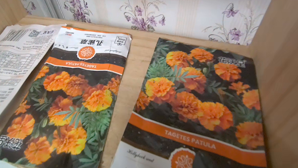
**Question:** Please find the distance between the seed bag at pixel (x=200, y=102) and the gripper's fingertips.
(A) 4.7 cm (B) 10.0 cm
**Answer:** B

